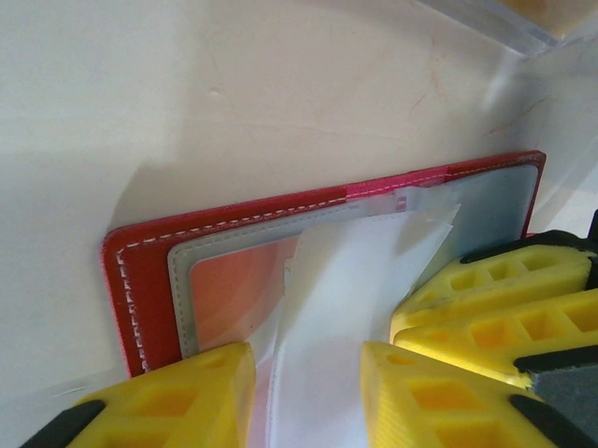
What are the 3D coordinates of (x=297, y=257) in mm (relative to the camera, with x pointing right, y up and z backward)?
(0, -9, -94)

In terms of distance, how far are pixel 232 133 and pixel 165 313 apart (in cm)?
4.1

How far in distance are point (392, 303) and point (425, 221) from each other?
0.097ft

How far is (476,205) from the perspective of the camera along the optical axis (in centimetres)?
13.2

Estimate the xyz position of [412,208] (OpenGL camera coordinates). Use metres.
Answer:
(0.034, 0.005, -0.112)

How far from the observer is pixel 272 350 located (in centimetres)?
10.2

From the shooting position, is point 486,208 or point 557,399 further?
point 486,208

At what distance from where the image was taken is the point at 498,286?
0.114 metres

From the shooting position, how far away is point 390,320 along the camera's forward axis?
126 mm

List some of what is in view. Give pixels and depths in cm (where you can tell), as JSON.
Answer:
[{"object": "clear pocket sleeve", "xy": [493, 207]}, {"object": "orange credit card", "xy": [229, 294], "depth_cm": 8.7}]

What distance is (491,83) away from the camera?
4.55 inches

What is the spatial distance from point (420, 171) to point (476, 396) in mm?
67

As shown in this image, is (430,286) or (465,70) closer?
(465,70)

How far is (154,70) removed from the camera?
64 mm

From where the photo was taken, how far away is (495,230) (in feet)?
0.477

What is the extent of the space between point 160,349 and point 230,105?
55 millimetres

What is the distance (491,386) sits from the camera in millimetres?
67

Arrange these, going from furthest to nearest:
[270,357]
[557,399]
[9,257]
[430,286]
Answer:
[430,286] > [270,357] > [557,399] > [9,257]
